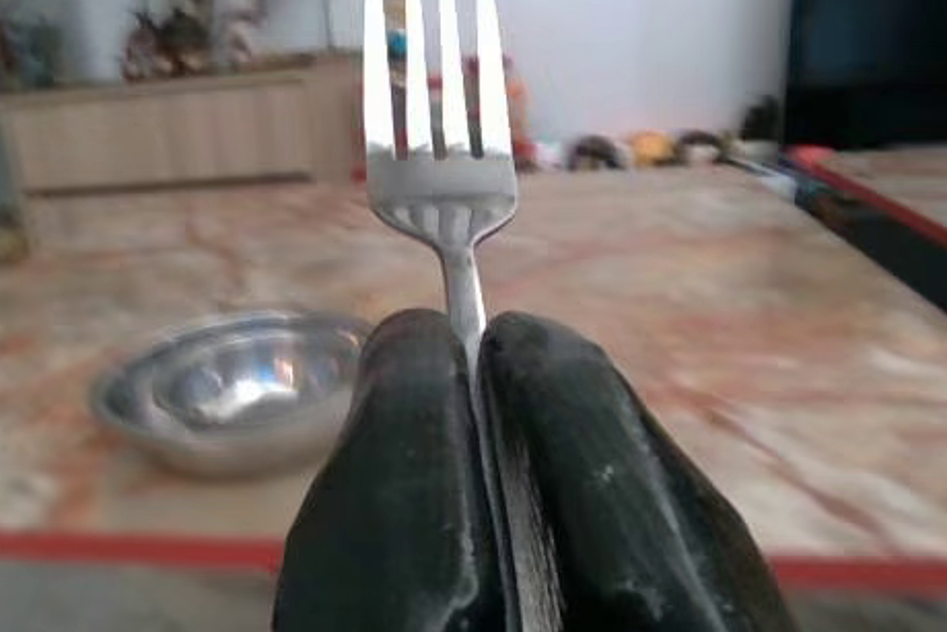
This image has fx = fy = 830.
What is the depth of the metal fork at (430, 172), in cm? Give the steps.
Physical span ≈ 2.3 cm
Edge pixels: (366, 179), (514, 165)
Apparent span = √((514 − 366)² + (179 − 165)²) = 149 px
Distance from the camera = focal length × physical span / apparent span = 830 × 2.3 / 149 = 12.8 cm
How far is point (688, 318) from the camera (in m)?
0.60
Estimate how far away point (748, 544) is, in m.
0.06
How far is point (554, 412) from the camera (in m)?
0.07
